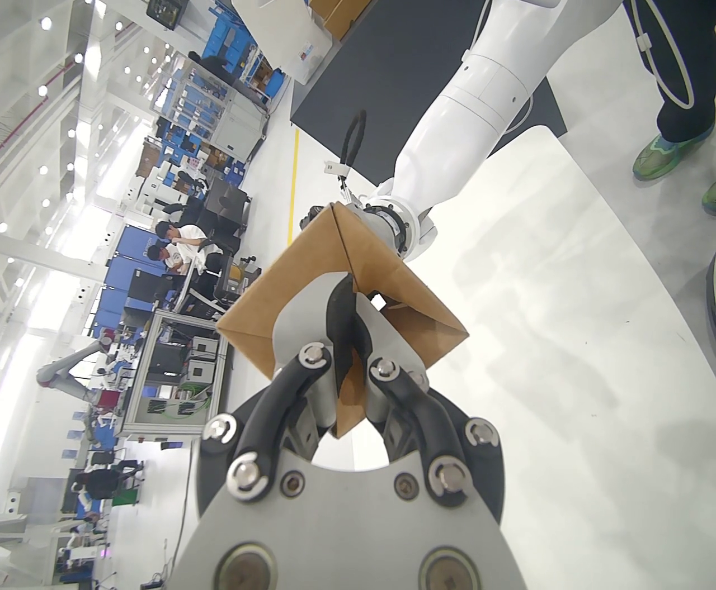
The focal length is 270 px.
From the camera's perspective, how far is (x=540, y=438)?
359 millimetres

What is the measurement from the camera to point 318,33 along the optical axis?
33.47 inches

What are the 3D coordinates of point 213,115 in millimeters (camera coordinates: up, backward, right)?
(3837, -5406, -2851)

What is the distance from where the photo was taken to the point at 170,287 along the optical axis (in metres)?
2.892

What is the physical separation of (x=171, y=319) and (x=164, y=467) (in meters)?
3.064

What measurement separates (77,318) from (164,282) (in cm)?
470.2

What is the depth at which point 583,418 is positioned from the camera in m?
0.329

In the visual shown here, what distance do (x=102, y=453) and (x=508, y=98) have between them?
7.904m

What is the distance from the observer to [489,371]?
17.27 inches

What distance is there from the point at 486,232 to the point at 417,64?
0.731 meters

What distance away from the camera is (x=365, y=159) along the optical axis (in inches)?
45.21

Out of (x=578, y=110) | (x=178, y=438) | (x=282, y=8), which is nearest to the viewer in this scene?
(x=282, y=8)

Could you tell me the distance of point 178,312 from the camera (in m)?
3.039

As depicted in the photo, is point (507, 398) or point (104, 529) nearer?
point (507, 398)

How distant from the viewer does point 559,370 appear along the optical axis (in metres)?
0.366

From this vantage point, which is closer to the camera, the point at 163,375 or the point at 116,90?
the point at 163,375

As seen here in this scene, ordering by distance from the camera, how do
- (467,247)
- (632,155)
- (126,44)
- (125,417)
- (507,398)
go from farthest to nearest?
(126,44), (125,417), (632,155), (467,247), (507,398)

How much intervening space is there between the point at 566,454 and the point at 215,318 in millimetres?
3641

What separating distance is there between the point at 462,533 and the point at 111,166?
28.996ft

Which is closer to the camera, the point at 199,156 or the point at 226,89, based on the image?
the point at 226,89

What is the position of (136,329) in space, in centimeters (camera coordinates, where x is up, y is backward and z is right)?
(-39.0, -328.8, -270.5)

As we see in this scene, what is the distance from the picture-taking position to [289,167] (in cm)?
368.0

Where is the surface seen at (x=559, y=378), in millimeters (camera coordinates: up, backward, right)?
(-113, -363, 295)
